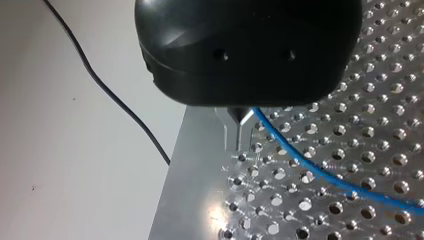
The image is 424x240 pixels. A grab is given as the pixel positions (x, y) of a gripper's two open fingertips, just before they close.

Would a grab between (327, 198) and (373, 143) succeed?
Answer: No

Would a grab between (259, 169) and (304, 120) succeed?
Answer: Yes

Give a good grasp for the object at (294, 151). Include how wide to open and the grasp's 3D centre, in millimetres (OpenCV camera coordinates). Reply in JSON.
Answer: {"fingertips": [[268, 137], [369, 215]], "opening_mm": 89, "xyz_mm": [72, 31, 223]}

